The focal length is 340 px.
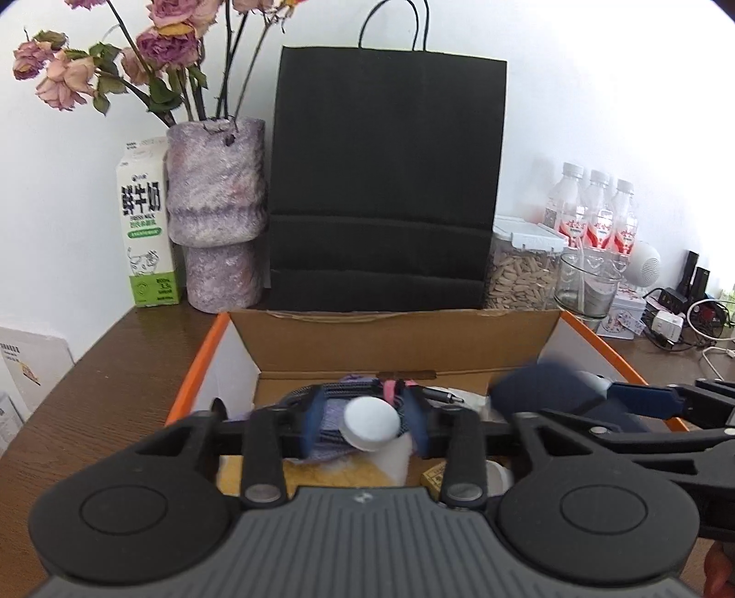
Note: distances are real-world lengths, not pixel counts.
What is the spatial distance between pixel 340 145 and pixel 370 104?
0.184ft

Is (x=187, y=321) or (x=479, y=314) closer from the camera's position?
(x=479, y=314)

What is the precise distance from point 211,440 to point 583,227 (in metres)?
0.52

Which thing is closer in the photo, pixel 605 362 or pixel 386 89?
pixel 605 362

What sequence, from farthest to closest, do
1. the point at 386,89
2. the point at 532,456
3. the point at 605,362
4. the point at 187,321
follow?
the point at 187,321 → the point at 386,89 → the point at 605,362 → the point at 532,456

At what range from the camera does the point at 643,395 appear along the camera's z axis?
14.7 cm

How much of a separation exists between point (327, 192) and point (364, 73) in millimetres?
142

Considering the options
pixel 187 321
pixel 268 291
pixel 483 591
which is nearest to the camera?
pixel 483 591

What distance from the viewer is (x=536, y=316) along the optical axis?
0.31 m

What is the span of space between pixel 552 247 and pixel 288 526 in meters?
0.42

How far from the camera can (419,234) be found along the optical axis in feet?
1.23

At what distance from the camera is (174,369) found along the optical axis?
30.6 centimetres

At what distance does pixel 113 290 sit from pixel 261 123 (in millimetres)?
427

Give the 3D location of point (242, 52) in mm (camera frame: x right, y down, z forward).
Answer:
(-169, -355, 356)

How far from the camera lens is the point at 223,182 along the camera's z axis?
0.34 m

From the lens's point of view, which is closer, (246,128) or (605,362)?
(605,362)

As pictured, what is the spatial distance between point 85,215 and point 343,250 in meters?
0.50

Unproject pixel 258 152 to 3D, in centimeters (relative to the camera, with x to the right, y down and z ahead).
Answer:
(-12.3, -18.1, 35.7)

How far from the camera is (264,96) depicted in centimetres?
38.9

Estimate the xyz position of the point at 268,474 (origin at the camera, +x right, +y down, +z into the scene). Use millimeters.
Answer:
(-21, 36, 65)

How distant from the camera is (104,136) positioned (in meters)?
0.39

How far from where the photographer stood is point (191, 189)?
332 mm

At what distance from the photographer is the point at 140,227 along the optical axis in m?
0.37
